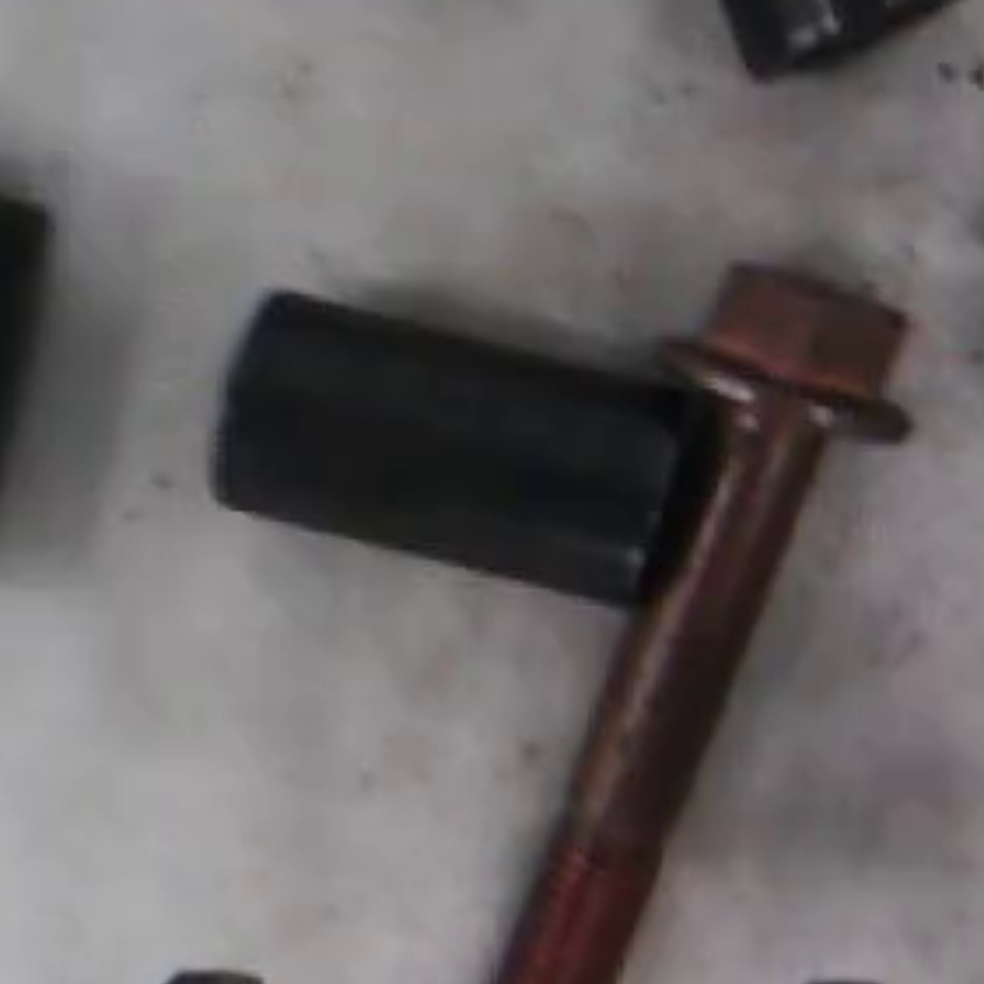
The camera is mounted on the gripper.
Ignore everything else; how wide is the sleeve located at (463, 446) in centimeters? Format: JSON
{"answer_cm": 1.7}
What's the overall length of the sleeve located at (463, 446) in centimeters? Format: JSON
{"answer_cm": 3.6}
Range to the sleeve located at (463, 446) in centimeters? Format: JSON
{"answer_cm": 12.7}
